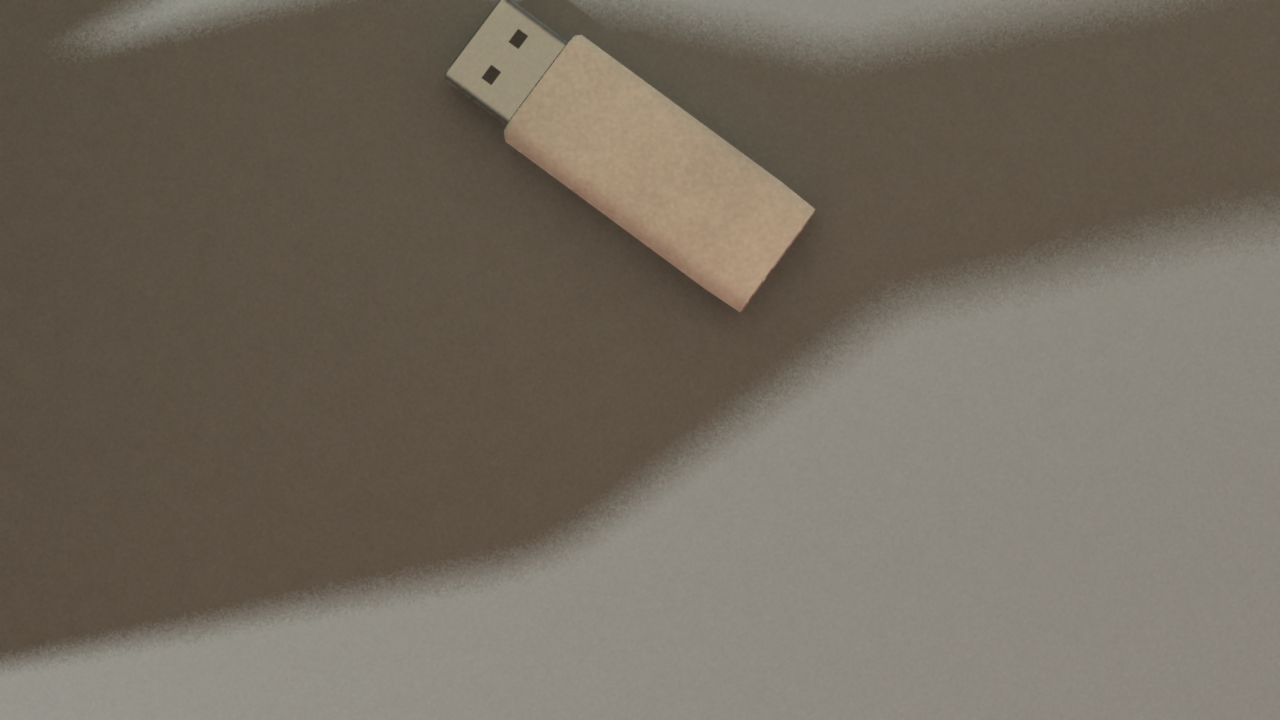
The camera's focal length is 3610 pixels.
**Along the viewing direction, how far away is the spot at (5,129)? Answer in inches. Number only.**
20.1

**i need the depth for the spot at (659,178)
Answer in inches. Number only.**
19.7

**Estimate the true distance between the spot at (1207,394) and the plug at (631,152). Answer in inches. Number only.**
3.5

